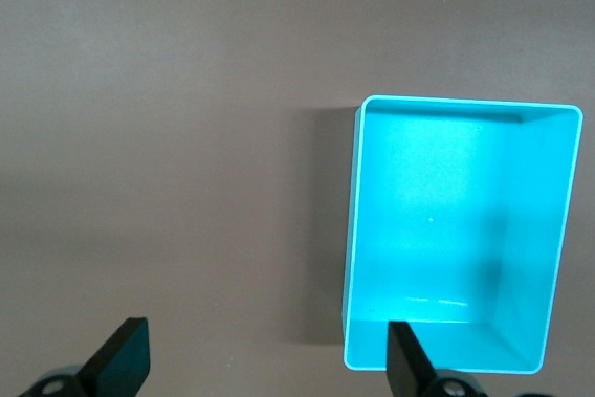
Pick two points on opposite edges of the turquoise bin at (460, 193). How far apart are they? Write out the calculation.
Actual size: about 24.2 cm
Opposite edges: (349, 229), (562, 244)
Size in the image = sqrt((562 - 349)^2 + (244 - 229)^2) = 214 px
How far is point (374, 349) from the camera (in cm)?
51.3
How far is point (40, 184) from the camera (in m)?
0.54
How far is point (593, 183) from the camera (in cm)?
55.2
